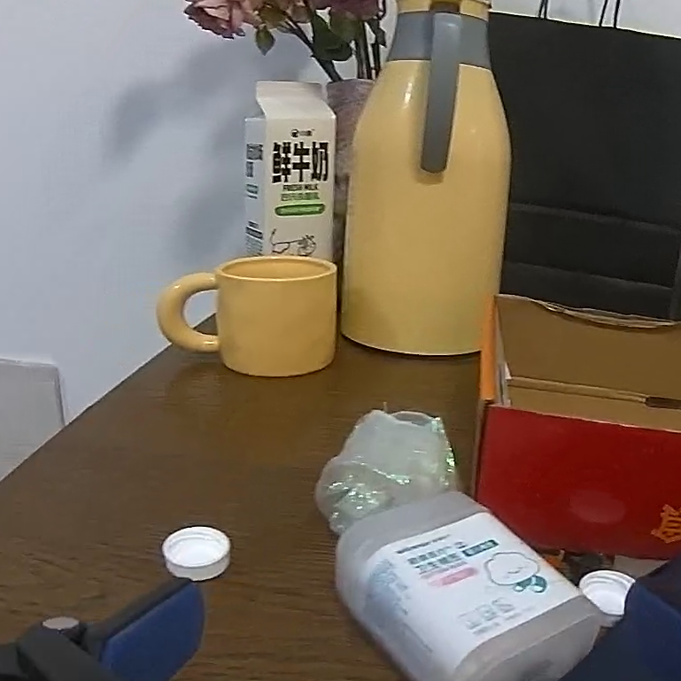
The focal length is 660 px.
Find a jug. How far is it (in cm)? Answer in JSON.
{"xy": [430, 153], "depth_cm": 47.6}
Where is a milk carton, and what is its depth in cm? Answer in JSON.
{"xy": [293, 134], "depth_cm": 58.0}
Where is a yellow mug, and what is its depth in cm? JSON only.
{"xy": [274, 301], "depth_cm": 47.6}
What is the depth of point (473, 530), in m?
0.250
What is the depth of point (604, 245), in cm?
64.3
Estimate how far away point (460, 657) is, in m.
0.196
